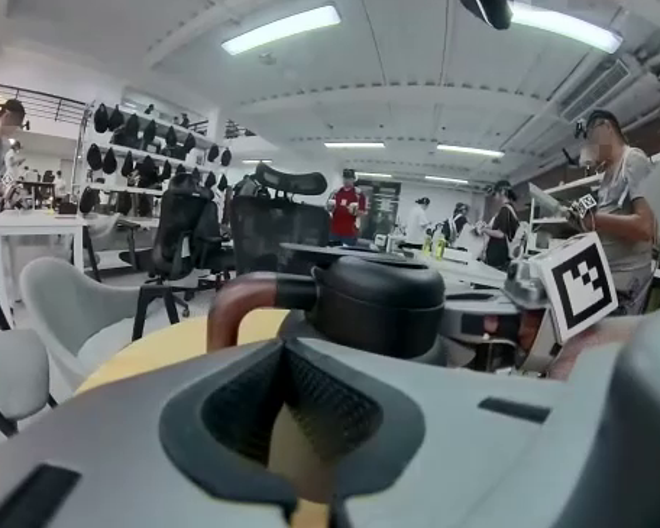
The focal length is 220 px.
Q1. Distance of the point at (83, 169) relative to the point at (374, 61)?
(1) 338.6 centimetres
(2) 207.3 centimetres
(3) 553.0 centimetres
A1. 1

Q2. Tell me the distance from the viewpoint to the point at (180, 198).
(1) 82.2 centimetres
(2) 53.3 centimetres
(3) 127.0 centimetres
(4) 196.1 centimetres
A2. 3

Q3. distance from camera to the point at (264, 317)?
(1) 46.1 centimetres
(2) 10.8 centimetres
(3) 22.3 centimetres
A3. 1

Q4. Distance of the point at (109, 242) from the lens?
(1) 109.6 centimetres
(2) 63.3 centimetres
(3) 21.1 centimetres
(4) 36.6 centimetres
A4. 1

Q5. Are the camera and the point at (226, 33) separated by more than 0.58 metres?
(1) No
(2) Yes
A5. 2

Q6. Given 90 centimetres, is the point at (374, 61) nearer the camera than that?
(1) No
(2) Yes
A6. 1

